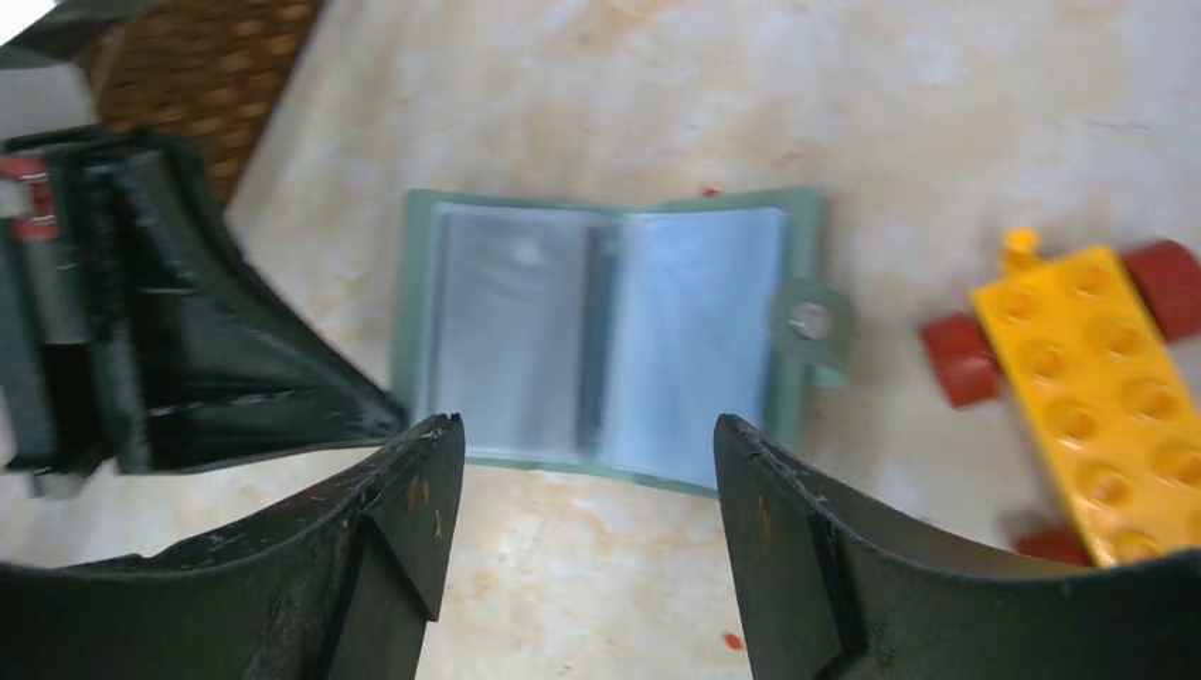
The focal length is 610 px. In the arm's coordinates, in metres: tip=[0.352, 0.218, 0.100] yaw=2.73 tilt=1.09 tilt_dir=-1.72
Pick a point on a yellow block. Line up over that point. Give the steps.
Yellow block: pixel (1074, 333)
Where the gripper would land: (680, 434)
Offset right in the image ≈ 0.111 m
Offset up in the image ≈ 0.023 m
Image right, in the arm's axes = (cos(yaw), sin(yaw)) = (cos(2.73), sin(2.73)) = (-0.916, 0.400)
Image up, in the arm's axes = (-sin(yaw), cos(yaw)) = (-0.400, -0.916)
Move = offset right * image right + offset up * image up = 0.111 * (-0.916, 0.400) + 0.023 * (-0.400, -0.916) = (-0.111, 0.023) m
Target = tip + move = (0.352, 0.218) + (-0.111, 0.023) = (0.241, 0.241) m
Distance to move = sqrt((-0.111)^2 + 0.023^2) = 0.113 m
Lined up before moving (within 0.02 m)? 0.113 >= 0.02, so no
